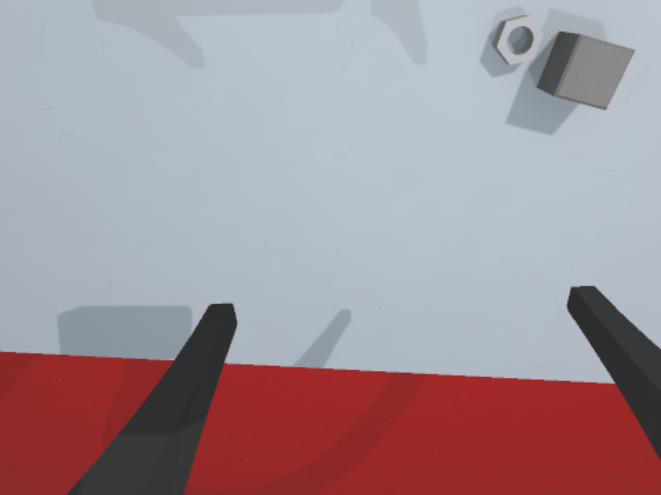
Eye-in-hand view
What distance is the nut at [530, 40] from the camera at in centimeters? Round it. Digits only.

20

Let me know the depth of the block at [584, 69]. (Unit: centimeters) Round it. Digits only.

19

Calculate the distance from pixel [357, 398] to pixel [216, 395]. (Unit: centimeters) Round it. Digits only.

48

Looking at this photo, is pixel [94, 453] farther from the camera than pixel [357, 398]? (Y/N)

Y

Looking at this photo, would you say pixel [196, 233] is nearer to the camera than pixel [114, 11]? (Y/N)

N

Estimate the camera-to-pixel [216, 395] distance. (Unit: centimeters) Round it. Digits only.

153

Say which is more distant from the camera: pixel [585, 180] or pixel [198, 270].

pixel [198, 270]

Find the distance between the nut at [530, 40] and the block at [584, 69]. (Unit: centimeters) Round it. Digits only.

3

